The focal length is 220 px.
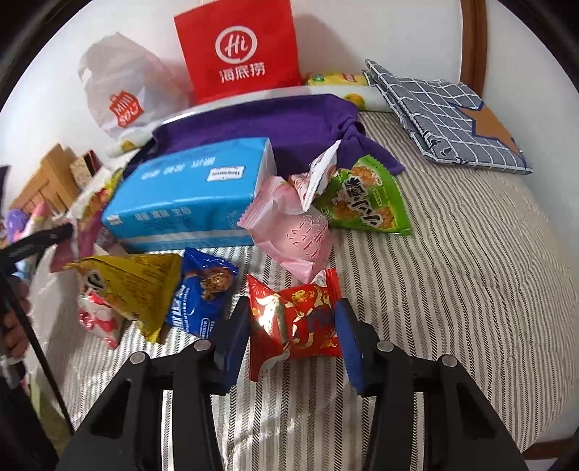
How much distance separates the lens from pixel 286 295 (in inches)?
4.16

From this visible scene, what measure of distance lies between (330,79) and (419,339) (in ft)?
1.56

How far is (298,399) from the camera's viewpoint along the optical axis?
0.351ft

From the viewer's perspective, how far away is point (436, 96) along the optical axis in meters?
0.30

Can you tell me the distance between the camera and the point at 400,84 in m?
0.27

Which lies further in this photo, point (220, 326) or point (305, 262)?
point (305, 262)

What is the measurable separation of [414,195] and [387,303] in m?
0.12

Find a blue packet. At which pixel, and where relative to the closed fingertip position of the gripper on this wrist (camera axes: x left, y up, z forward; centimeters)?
(200, 296), offset (6.3, 0.4, 0.5)

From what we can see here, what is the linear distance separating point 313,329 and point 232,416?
0.08m

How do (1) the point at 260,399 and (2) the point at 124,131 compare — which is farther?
(2) the point at 124,131

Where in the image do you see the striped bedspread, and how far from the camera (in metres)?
(453,282), 0.137 metres

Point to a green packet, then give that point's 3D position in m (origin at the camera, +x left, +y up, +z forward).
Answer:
[364,199], at (-0.050, 0.034, 0.151)

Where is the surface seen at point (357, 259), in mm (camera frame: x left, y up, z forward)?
(-47, -9, 160)

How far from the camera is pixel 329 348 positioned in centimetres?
11.2

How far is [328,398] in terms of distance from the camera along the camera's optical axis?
0.10m

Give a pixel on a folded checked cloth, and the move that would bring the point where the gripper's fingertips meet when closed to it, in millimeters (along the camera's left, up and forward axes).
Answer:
(440,116), offset (-242, 252, 133)

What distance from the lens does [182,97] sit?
373mm

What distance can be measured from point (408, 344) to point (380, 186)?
10.7 centimetres

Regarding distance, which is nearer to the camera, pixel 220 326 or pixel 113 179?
pixel 220 326

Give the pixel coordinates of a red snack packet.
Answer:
[295, 319]

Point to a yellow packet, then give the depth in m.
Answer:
(138,286), 0.119 m

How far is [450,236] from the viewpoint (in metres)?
0.16

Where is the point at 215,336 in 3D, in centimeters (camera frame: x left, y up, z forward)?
(3.1, -3.6, 8.0)
